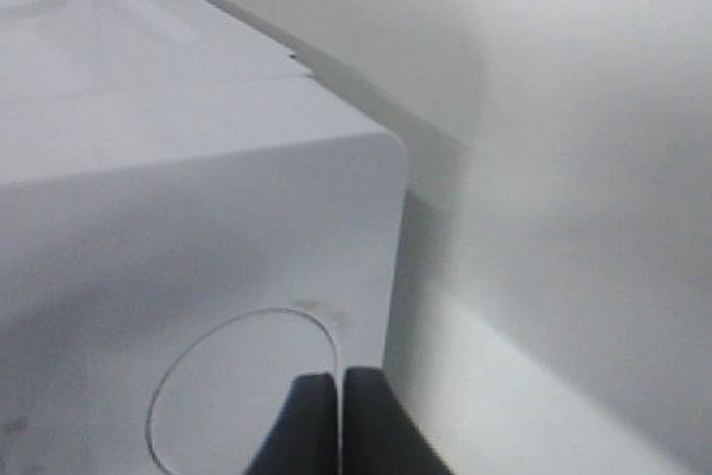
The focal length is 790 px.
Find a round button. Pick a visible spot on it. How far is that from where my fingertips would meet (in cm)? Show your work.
Where the fingertips would meet: at (322, 430), depth ≈ 12.0 cm
Round button: at (229, 404), depth ≈ 13.2 cm
Forward = object depth - fingertip depth = 13.2 - 12.0 = 1.2 cm
Right of the fingertips ≈ -1.5 cm
Down from the fingertips ≈ -0.1 cm
Distance = √(forward² + right² + down²) = √(1.2² + (-1.5)² + (-0.1)²) = 1.9 cm
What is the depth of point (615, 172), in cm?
11.8
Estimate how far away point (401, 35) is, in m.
0.158
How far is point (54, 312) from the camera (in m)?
0.109
